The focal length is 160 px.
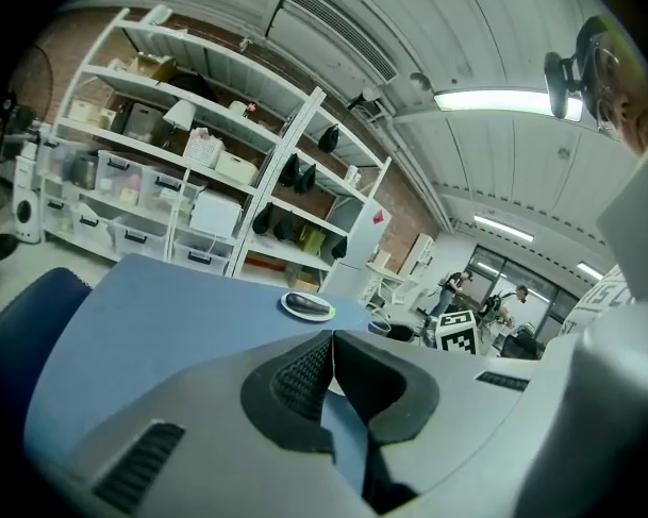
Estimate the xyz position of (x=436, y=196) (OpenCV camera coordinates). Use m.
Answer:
(2.163, -1.196, 2.562)

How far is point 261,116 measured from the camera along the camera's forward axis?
1.24 metres

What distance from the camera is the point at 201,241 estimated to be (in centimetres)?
106.4

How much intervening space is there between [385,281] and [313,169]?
7.993 ft

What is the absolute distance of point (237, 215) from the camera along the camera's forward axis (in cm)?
103.4

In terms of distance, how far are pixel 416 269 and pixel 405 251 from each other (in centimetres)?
73.7

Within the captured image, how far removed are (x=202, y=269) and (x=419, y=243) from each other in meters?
4.05

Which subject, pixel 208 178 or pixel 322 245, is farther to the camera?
pixel 322 245

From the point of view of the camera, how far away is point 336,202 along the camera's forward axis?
2.02m

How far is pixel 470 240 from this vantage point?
3457mm

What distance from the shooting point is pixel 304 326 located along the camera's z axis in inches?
15.38

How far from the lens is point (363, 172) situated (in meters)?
2.16

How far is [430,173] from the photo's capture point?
8.498 feet

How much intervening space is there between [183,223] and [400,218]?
129.25 inches

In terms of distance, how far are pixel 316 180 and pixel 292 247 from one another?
2.768 ft

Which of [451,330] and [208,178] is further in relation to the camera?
[208,178]

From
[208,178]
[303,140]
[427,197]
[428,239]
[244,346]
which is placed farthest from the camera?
[428,239]

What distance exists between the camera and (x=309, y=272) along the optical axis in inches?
82.70

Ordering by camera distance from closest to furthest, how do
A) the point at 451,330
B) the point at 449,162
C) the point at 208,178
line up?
the point at 451,330
the point at 208,178
the point at 449,162

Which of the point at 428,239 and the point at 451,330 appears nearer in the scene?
the point at 451,330

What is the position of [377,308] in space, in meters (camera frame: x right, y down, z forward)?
(0.904, 0.864, 2.618)

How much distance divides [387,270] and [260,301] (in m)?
3.13

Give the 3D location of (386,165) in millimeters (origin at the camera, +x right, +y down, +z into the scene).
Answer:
(669, -1003, 1494)
